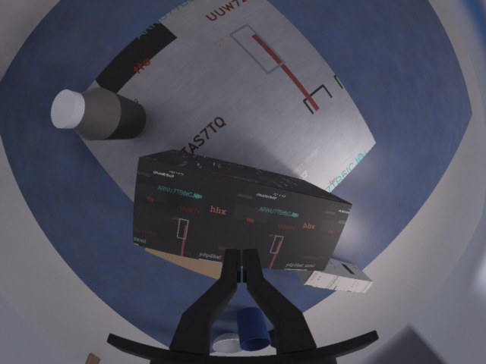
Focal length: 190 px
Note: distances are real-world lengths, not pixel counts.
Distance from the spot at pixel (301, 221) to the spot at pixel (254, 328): 0.258 metres
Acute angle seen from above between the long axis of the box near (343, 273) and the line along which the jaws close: 26 deg
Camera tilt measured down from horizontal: 76 deg
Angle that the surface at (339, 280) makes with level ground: 1 deg
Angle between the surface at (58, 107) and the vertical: 90 deg
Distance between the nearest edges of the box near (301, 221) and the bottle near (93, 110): 0.048 metres
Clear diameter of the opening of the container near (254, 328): 0.055 metres
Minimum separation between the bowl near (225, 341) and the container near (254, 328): 0.030 metres
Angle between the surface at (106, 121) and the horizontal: 67 deg
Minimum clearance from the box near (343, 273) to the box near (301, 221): 0.049 metres
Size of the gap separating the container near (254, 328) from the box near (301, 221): 0.192 metres
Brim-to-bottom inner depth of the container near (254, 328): 0.075 metres
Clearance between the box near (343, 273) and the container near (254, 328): 0.129 metres
